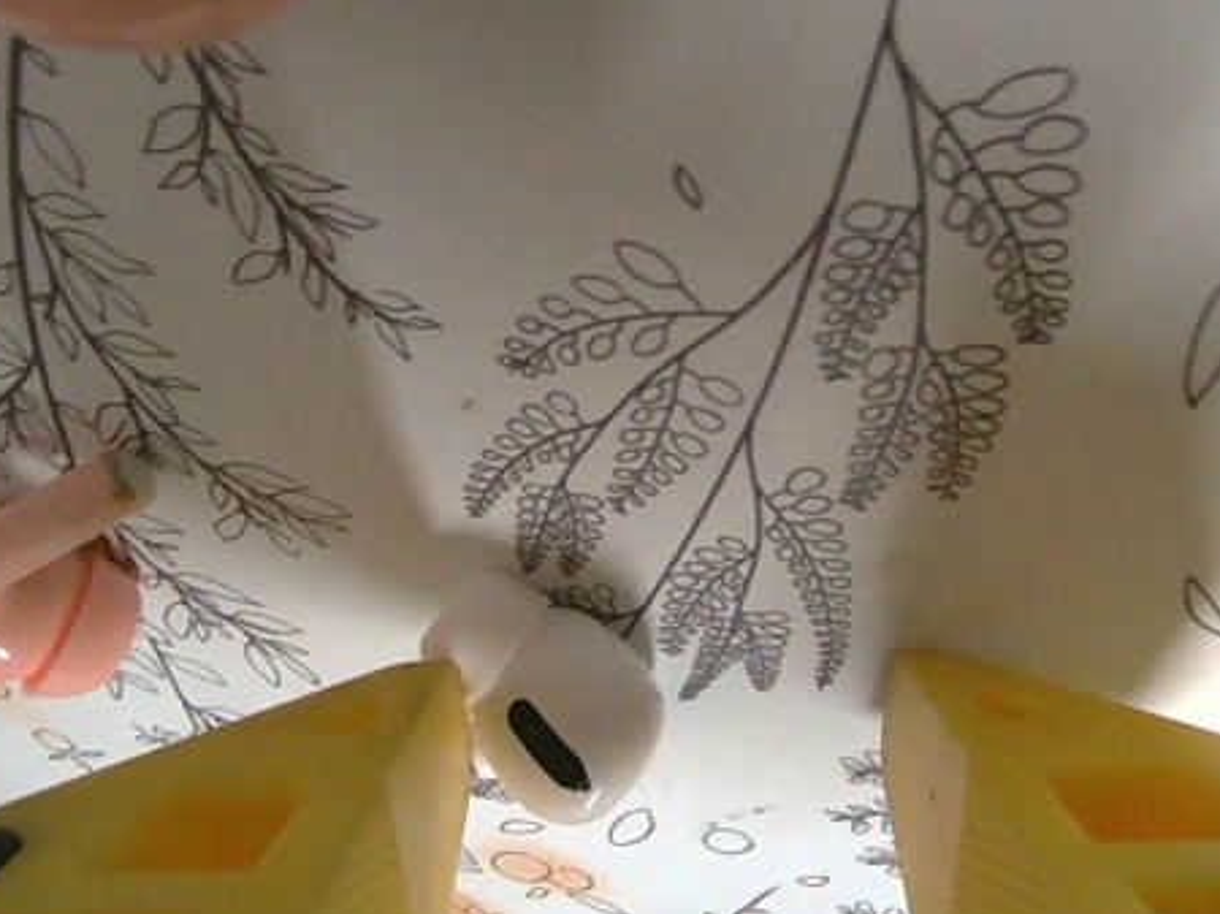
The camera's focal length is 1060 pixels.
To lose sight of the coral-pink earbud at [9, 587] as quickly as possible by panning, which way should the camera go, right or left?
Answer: Right.
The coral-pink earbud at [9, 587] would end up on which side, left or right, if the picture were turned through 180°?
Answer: Right.
